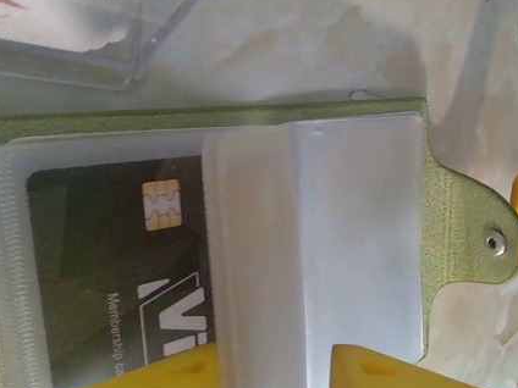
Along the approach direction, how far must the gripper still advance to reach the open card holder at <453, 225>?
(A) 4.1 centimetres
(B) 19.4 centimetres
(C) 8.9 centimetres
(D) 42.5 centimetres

(C) 8.9 centimetres

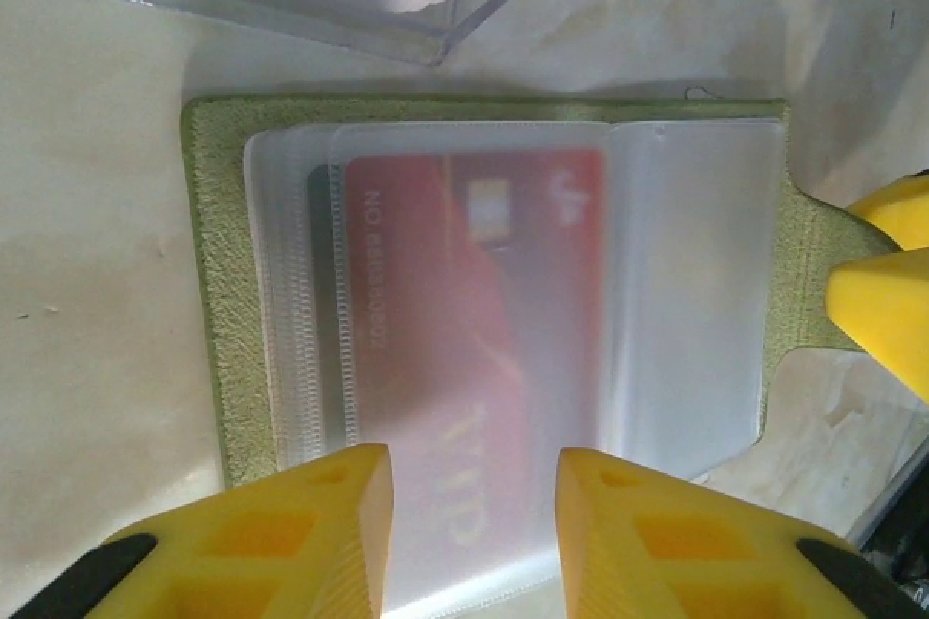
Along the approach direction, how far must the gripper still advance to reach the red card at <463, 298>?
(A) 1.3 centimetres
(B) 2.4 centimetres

(B) 2.4 centimetres

